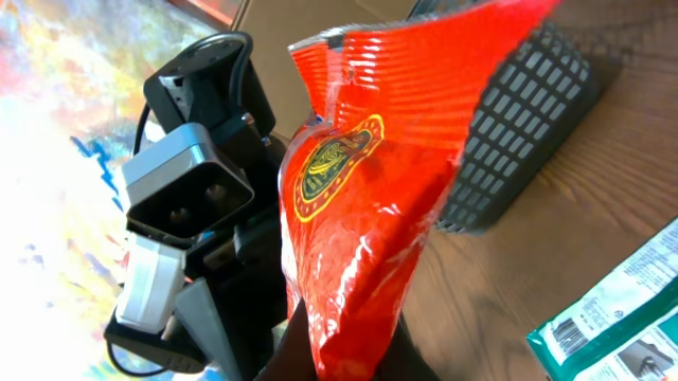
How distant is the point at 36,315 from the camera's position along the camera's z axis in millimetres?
1105

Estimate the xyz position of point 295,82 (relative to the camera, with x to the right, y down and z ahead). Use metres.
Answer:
(-0.104, -0.273, 0.876)

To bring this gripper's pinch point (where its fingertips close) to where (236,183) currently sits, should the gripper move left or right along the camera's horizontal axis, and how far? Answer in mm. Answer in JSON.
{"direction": "left", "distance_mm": 45}

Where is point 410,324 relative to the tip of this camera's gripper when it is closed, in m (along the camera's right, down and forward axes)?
(0.153, 0.242, 0.605)

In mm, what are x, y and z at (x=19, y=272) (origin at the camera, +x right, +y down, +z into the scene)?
(-970, 257, 1045)

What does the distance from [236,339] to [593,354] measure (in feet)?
1.30

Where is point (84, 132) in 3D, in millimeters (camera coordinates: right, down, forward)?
(-683, -153, 924)

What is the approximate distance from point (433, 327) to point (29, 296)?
1237 millimetres

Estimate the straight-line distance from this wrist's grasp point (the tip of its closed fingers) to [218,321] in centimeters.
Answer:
9.0

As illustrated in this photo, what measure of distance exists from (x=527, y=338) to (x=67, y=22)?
116.3 cm

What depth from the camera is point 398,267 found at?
0.212 ft

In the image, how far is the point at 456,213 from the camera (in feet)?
1.90

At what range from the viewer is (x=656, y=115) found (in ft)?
1.44

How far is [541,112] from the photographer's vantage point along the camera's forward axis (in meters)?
0.51

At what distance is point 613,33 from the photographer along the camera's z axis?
55.6 centimetres

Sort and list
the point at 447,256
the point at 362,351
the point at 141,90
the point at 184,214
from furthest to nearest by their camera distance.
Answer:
the point at 141,90 → the point at 447,256 → the point at 184,214 → the point at 362,351

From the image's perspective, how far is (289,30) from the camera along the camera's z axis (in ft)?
2.75

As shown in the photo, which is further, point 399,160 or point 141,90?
point 141,90

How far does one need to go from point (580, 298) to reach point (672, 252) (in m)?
0.11

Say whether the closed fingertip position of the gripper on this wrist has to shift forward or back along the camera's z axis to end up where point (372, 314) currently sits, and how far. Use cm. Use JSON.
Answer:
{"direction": "back", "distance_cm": 3.2}

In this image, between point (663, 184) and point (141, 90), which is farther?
point (141, 90)

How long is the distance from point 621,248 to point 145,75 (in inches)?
40.58

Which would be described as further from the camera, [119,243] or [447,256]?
[119,243]

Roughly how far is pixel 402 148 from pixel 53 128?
1.15 meters

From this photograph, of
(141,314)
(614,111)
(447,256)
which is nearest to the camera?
(141,314)

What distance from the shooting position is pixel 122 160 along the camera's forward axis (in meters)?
0.96

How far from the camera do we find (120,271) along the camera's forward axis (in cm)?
107.1
